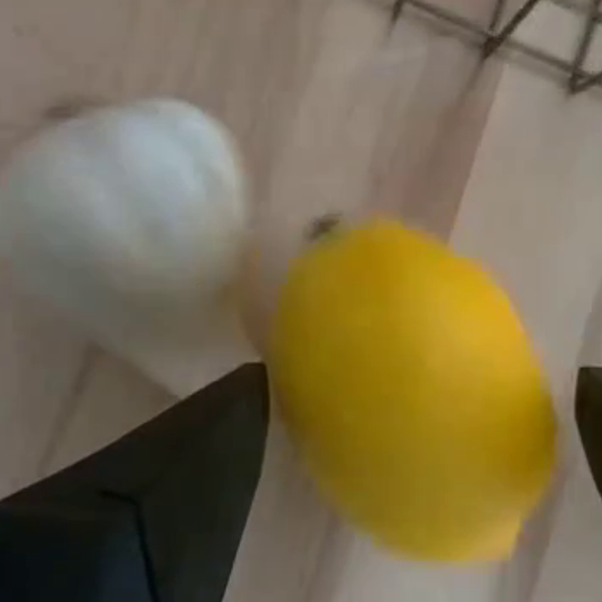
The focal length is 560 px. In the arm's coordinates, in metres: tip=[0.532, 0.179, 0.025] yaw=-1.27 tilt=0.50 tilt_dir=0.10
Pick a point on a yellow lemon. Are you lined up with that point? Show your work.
Yellow lemon: pixel (409, 414)
Spot straight below the gripper: (430, 388)
Error right in the picture ≈ -0.007 m
Error up in the picture ≈ -0.004 m
Picture right, in the arm's axes = (cos(yaw), sin(yaw)) = (cos(-1.27), sin(-1.27)) = (0.296, -0.955)
Picture up, in the arm's axes = (-sin(yaw), cos(yaw)) = (0.955, 0.296)
Move = error right * picture right + error up * picture up = -0.007 * (0.296, -0.955) + (-0.004) * (0.955, 0.296) = (-0.006, 0.006) m
Goal = tip + move = (0.532, 0.179) + (-0.006, 0.006) = (0.526, 0.185) m
Distance to move = sqrt((-0.006)^2 + 0.006^2) = 0.008 m
Lined up (within 0.02 m)? 0.008 < 0.02, so yes
